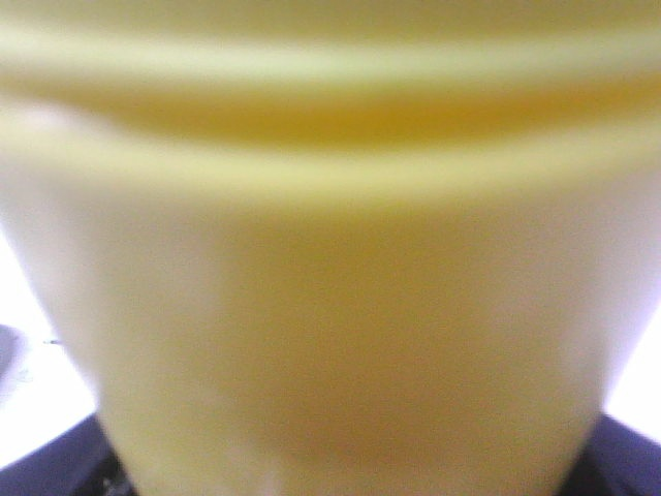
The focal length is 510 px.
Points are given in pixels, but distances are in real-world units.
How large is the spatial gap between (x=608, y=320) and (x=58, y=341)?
0.227 metres

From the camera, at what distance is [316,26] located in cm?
26.0

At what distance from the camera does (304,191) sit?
0.215m

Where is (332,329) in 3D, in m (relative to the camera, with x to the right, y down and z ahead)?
(0.001, 0.030, 0.163)

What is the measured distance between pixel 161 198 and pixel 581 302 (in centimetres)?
17.6

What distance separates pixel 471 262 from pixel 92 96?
0.217 metres

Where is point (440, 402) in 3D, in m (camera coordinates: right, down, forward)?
(0.032, 0.047, 0.145)

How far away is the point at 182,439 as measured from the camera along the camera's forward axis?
88 millimetres

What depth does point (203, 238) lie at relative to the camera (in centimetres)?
19.8

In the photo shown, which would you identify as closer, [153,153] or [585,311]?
[585,311]

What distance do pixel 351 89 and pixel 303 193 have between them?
0.227 feet

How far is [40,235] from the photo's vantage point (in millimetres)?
234

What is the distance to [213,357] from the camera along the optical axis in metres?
0.103

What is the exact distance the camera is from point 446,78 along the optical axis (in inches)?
9.63

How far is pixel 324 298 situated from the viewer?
0.171 metres

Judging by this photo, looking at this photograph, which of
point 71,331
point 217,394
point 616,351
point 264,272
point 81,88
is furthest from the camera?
point 81,88

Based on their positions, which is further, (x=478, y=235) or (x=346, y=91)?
(x=346, y=91)

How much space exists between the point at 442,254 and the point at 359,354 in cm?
5.3

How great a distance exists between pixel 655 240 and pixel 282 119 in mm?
173

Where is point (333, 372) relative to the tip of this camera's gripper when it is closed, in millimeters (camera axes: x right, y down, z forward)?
(-1, 9, 35)

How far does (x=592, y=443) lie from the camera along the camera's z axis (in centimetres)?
7.1

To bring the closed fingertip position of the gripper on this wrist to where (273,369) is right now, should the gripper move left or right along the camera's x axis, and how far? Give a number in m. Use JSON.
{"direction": "left", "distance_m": 0.019}

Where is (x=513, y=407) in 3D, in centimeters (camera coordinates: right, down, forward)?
(3.0, 2.7, 8.1)

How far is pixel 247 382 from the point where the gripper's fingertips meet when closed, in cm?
4.1

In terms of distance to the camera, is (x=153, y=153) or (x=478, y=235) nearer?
(x=478, y=235)

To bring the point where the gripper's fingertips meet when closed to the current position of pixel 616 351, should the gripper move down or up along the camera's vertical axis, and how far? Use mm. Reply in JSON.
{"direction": "down", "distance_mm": 20}

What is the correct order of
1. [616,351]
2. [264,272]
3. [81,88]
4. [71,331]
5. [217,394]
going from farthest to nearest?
1. [81,88]
2. [616,351]
3. [71,331]
4. [264,272]
5. [217,394]
